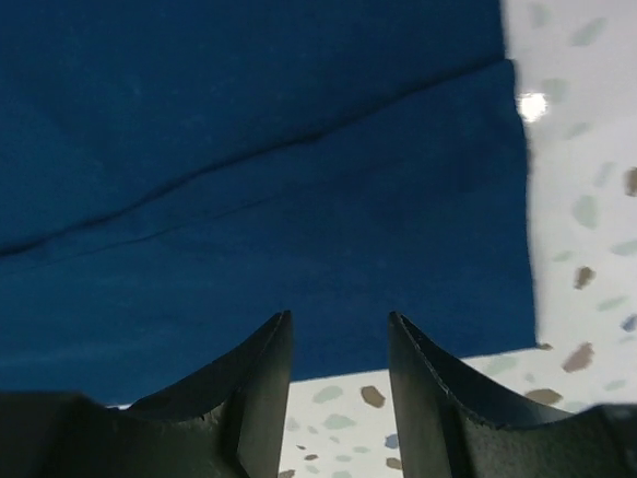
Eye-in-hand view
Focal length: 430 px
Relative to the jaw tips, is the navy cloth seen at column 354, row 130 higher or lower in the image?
higher
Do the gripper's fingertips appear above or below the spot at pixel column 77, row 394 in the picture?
above
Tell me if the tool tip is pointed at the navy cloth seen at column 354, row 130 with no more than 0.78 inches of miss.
no
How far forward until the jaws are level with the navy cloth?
approx. 2.8 inches
